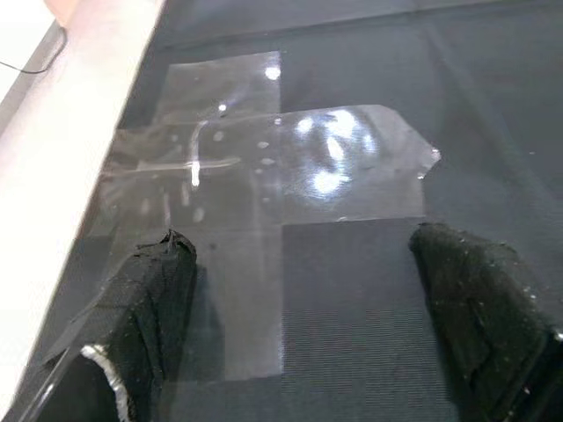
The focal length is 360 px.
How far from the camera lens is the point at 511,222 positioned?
11.6cm

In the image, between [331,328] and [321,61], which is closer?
[331,328]

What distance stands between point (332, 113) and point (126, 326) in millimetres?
123

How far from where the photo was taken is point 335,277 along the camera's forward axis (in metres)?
0.113

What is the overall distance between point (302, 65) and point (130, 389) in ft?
0.531

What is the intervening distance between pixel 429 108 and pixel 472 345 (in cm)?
10.8

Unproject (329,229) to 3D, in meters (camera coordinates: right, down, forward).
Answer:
(0.015, 0.006, 0.123)

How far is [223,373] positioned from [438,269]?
0.211 feet

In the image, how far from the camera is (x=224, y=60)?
19.3 cm

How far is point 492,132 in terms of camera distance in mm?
139

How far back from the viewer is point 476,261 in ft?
0.241

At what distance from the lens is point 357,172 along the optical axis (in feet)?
0.445

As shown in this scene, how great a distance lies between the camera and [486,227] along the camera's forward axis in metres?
0.117

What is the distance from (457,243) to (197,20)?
0.687ft

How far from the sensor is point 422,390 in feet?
0.300

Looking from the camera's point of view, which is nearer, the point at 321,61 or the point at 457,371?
the point at 457,371

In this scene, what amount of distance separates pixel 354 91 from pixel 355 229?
0.074 metres

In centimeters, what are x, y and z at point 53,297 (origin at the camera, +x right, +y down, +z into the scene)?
(-7.8, 2.9, 12.0)

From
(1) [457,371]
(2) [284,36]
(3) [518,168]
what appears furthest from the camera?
(2) [284,36]

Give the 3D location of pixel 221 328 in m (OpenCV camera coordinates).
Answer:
(-0.019, 0.035, 0.106)

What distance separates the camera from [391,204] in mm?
126

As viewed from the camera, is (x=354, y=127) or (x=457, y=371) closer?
(x=457, y=371)

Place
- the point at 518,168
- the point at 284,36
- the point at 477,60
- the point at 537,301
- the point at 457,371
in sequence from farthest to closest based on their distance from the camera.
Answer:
the point at 284,36, the point at 477,60, the point at 518,168, the point at 457,371, the point at 537,301
